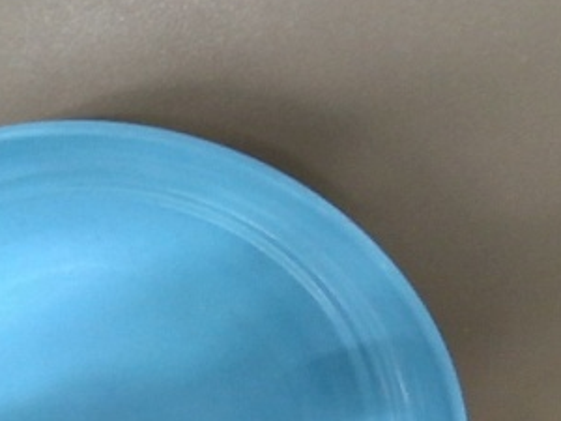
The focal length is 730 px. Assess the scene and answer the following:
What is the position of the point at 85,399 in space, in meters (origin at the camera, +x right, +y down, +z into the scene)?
(-0.055, 0.053, 0.195)

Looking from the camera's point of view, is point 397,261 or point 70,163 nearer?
point 70,163

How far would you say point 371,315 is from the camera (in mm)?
188

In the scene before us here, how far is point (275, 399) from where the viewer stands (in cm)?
20.1

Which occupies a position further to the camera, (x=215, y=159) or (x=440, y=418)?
(x=440, y=418)

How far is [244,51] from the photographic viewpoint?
18.7cm

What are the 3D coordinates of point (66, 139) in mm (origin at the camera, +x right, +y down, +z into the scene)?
(-49, -16, 163)

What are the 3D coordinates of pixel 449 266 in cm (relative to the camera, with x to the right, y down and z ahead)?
(4.6, 1.6, 20.5)

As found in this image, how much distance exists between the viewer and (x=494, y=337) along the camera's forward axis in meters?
0.212

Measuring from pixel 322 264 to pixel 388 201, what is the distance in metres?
0.028

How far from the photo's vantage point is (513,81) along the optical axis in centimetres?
19.7

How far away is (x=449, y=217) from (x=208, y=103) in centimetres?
7.2

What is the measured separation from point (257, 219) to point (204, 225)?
0.014 metres

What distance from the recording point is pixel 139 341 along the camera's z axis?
194 millimetres

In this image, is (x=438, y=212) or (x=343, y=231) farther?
(x=438, y=212)

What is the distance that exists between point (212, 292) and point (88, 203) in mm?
40

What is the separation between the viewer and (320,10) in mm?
187

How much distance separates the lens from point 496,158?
20.1 cm

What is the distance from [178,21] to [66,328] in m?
0.085

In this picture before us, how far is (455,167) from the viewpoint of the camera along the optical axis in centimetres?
20.0

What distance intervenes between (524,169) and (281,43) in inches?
2.87
